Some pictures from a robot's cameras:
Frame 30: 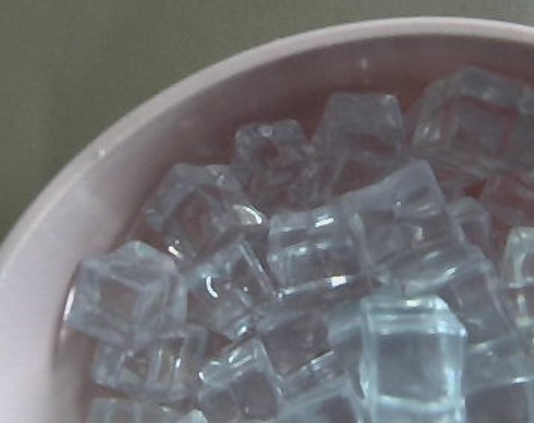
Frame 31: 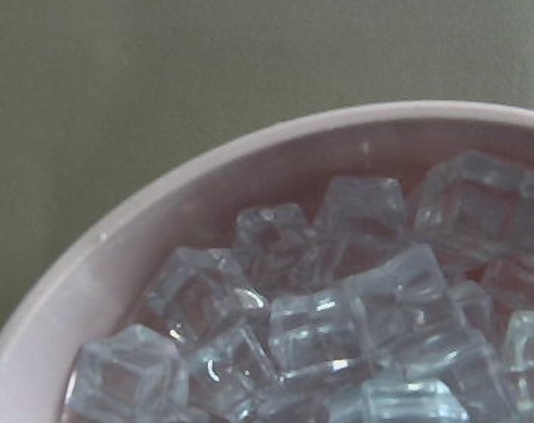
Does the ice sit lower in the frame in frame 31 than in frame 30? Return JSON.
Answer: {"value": "yes"}
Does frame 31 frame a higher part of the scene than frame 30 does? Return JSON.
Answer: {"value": "yes"}
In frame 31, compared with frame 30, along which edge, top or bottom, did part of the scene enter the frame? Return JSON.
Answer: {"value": "top"}
